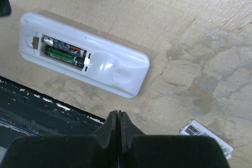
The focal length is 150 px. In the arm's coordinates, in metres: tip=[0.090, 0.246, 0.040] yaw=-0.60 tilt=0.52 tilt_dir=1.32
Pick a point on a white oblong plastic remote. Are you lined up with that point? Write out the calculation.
White oblong plastic remote: pixel (109, 66)
Spot straight below the gripper: (124, 100)
Offset right in the image ≈ -0.011 m
Offset up in the image ≈ 0.044 m
Image right, in the arm's axes = (cos(yaw), sin(yaw)) = (cos(-0.60), sin(-0.60)) = (0.825, -0.565)
Image up, in the arm's axes = (-sin(yaw), cos(yaw)) = (0.565, 0.825)
Move = offset right × image right + offset up × image up = -0.011 × (0.825, -0.565) + 0.044 × (0.565, 0.825) = (0.016, 0.043) m
Target = tip + move = (0.090, 0.246) + (0.016, 0.043) = (0.106, 0.289) m
Length of the move = √(0.016² + 0.043²) = 0.046 m
Lined up (within 0.02 m)? 0.046 ≥ 0.02, so no
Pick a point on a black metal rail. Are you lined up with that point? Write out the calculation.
Black metal rail: pixel (22, 101)
Spot straight below the gripper: (124, 100)
Offset right in the image ≈ -0.134 m
Offset up in the image ≈ -0.011 m
Image right, in the arm's axes = (cos(yaw), sin(yaw)) = (cos(-0.60), sin(-0.60)) = (0.825, -0.565)
Image up, in the arm's axes = (-sin(yaw), cos(yaw)) = (0.565, 0.825)
Move = offset right × image right + offset up × image up = -0.134 × (0.825, -0.565) + (-0.011) × (0.565, 0.825) = (-0.117, 0.067) m
Target = tip + move = (0.090, 0.246) + (-0.117, 0.067) = (-0.027, 0.313) m
Length of the move = √((-0.117)² + 0.067²) = 0.135 m
Lined up (within 0.02 m)? 0.135 ≥ 0.02, so no
